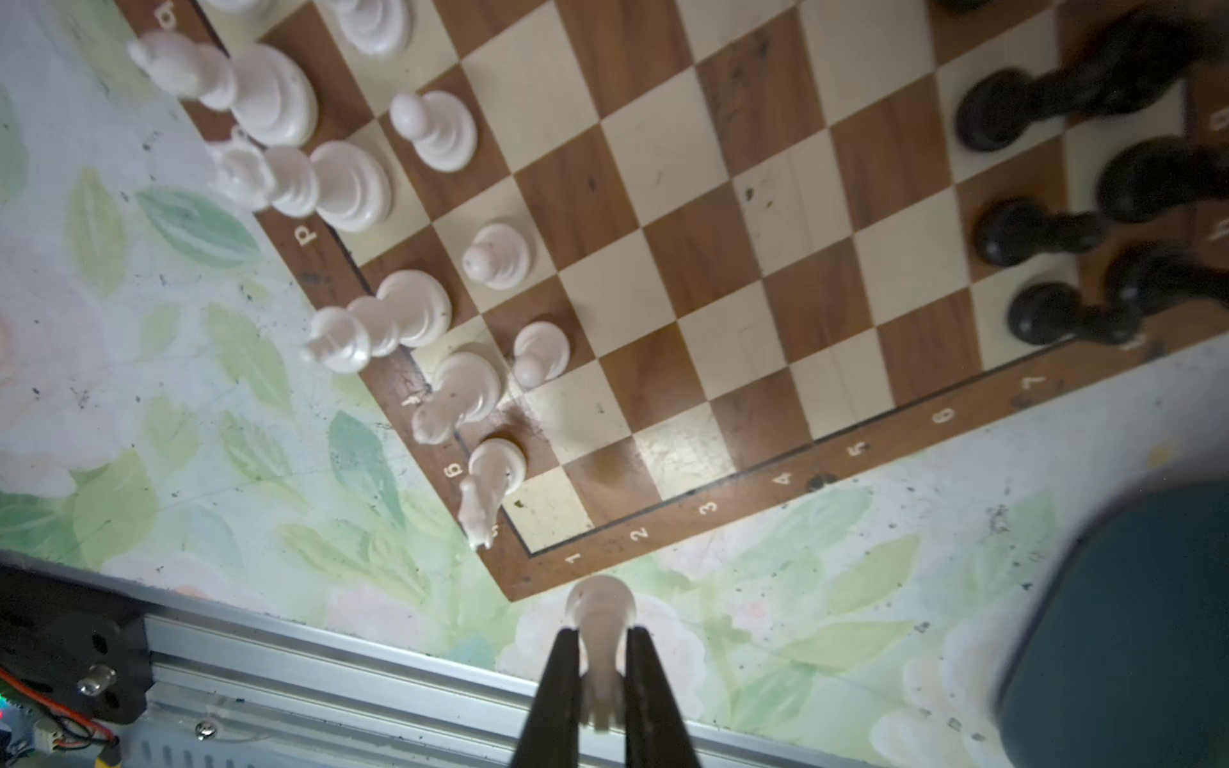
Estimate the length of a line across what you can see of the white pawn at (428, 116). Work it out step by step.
Actual span ≈ 2.1 cm
Edges: (406, 91), (468, 161)
Span in the image = √((468 - 406)² + (161 - 91)²) = 94 px
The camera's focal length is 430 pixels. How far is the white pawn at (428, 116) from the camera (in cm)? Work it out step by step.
Distance = focal length · actual span / span in the image = 430 · 2.1 / 94 = 9.6 cm
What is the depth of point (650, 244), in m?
0.12
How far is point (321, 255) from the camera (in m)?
0.12
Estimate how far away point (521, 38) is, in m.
0.10
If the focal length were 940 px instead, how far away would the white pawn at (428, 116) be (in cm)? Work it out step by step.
Distance = focal length · actual span / span in the image = 940 · 2.1 / 94 = 21.0 cm
